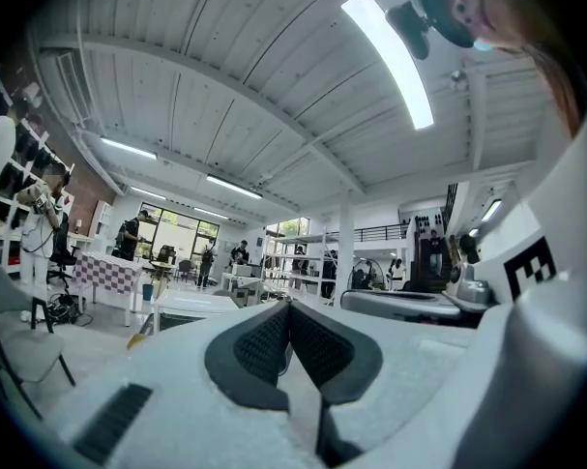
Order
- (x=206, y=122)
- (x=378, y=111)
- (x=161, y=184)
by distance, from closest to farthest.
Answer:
1. (x=378, y=111)
2. (x=206, y=122)
3. (x=161, y=184)

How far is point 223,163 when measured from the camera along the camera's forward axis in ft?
8.28

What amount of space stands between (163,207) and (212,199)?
192.2 centimetres

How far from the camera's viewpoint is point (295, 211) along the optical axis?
13.393 ft

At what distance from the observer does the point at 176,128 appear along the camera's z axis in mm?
1578

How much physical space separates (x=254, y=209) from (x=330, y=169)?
10.218 ft

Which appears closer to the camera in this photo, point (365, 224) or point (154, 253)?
point (154, 253)

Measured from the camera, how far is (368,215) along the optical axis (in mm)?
7920

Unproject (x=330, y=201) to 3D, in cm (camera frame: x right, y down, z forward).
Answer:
(88.0, -78.3, 338.0)

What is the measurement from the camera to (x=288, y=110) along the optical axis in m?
1.43

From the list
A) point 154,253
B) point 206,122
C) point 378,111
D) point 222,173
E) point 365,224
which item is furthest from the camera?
point 365,224

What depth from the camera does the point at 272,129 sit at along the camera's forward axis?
1.73 meters

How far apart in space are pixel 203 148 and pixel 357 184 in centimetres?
287.4

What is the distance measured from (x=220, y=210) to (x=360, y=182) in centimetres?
419.3

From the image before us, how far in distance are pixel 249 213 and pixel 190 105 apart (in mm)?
3911

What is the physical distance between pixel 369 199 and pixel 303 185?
1.42 meters

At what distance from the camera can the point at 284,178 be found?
2889 mm

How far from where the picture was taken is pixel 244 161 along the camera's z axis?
246.8 centimetres

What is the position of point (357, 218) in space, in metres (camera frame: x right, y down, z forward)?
(3.764, -0.950, 8.199)

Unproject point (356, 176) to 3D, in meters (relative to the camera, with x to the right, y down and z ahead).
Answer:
(1.187, -1.081, 2.511)

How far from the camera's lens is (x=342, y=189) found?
118.08 inches

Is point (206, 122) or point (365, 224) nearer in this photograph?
point (206, 122)

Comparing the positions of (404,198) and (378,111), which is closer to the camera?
(378,111)
